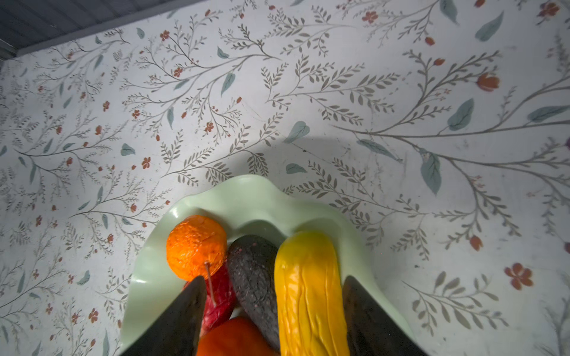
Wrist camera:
Question: Report the 3D vector pointing from the gripper's fingertips to the dark avocado. Axes: x right, y forward, z up. Units: centimetres.
Answer: (-1.8, 7.3, -1.2)

